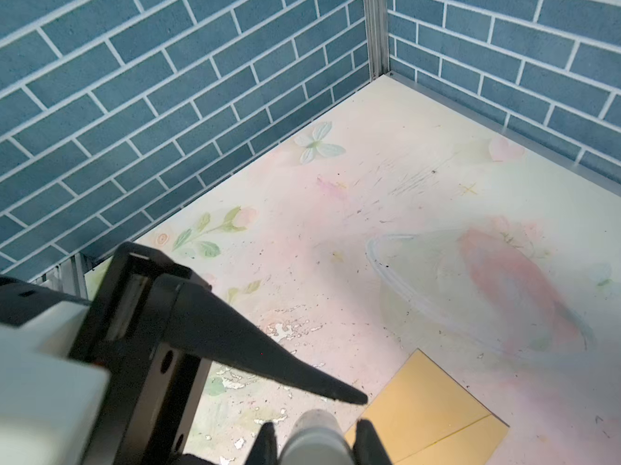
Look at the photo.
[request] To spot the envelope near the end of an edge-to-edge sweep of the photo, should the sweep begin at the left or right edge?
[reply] left
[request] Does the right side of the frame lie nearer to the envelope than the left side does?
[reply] yes
